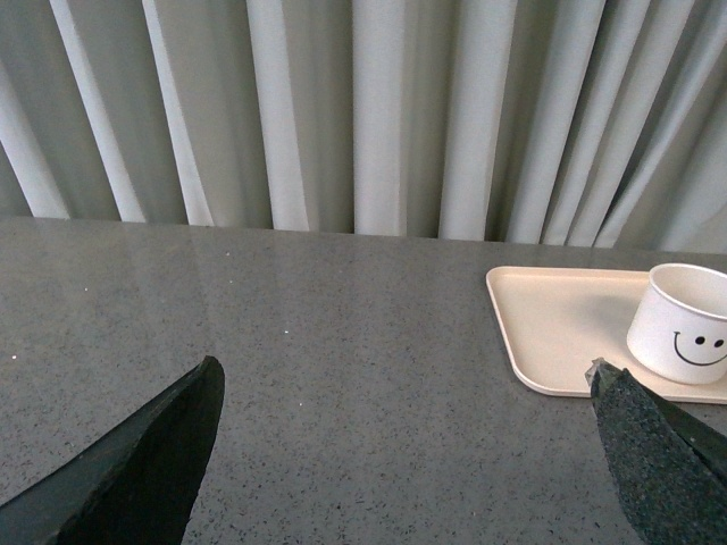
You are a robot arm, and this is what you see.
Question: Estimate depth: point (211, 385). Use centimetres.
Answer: Around 9.3 cm.

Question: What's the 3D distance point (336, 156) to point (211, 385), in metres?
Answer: ~0.618 m

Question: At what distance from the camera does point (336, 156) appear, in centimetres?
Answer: 67.5 cm or so.

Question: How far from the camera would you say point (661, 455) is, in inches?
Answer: The depth is 3.1 in.

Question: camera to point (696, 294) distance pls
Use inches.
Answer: I'd say 17.3 in.

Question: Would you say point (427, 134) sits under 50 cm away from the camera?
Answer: Nope.

